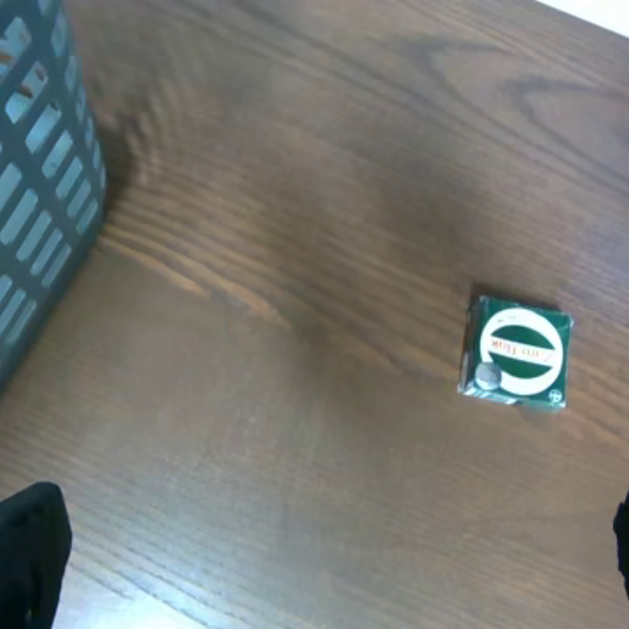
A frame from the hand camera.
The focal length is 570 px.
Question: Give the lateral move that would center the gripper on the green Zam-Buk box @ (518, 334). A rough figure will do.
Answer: right 12 cm

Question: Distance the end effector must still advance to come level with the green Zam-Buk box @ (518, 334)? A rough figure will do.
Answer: 25 cm

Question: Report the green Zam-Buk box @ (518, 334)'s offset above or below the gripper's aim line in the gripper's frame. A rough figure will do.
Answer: down 10 cm

